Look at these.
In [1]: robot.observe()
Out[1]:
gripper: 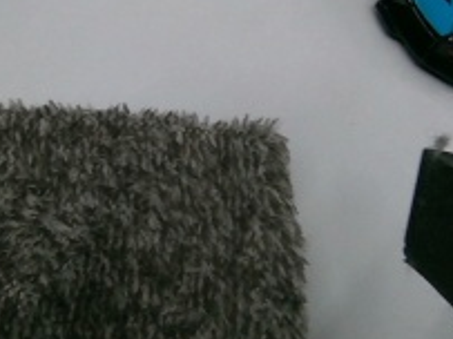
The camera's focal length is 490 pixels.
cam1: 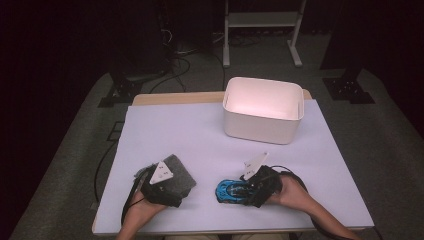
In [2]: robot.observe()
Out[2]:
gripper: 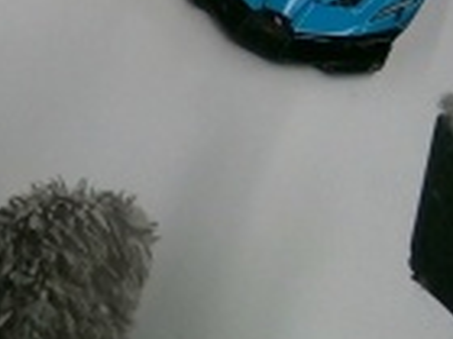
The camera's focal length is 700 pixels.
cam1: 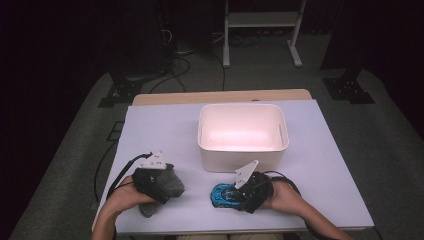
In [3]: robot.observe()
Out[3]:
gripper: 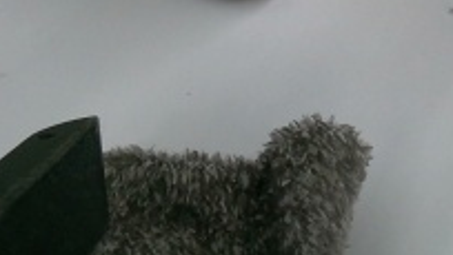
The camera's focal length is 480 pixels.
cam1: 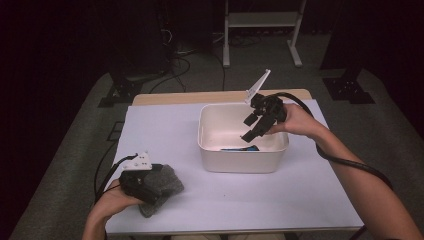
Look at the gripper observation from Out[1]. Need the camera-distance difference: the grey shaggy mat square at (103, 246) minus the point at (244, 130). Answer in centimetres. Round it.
about -2 cm
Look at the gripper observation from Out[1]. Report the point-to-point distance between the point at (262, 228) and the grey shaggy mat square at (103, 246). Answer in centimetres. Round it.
about 4 cm
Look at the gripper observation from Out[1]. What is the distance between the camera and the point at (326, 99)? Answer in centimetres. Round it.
about 17 cm
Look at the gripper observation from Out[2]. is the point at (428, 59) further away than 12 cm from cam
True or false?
true
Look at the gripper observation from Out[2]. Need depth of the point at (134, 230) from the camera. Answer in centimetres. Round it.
about 13 cm
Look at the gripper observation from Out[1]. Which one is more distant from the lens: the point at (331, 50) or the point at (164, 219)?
the point at (331, 50)
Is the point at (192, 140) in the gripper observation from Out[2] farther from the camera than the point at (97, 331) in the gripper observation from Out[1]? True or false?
true
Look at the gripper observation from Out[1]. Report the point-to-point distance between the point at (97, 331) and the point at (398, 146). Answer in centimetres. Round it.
about 11 cm
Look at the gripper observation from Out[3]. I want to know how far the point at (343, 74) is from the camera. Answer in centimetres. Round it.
about 22 cm
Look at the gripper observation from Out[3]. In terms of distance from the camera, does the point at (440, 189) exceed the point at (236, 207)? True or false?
true
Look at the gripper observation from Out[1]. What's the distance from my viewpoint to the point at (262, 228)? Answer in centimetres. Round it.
about 13 cm
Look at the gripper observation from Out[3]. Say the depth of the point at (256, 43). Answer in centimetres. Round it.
about 23 cm
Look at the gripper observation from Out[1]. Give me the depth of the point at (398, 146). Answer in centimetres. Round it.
about 16 cm
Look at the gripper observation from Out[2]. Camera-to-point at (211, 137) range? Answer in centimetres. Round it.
about 20 cm
